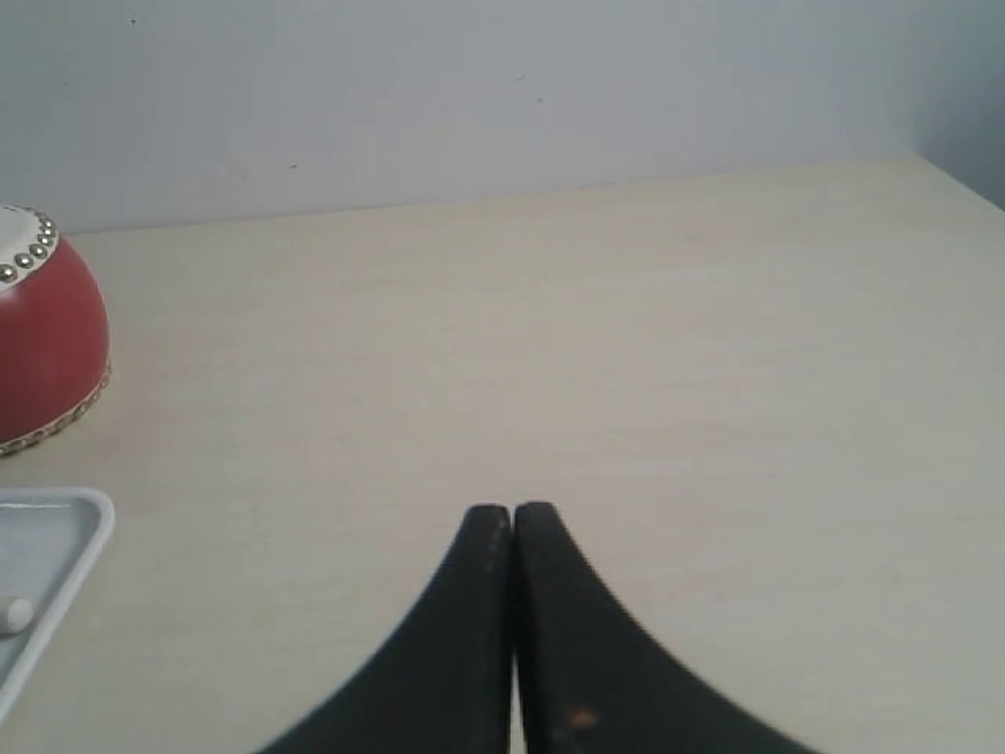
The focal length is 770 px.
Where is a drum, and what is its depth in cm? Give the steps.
Position in the image: (54, 322)
Edges: (54, 223), (54, 432)
Size in pixels = 432 - 223 = 209 px
Real size ≈ 11.9 cm
Distance from the camera = focal length · real size / size in pixels = 770 · 11.9 / 209 = 43.8 cm
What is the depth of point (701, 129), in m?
0.681
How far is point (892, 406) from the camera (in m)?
0.425
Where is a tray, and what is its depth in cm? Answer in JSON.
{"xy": [54, 530], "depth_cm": 37.5}
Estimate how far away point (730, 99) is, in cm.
66.8
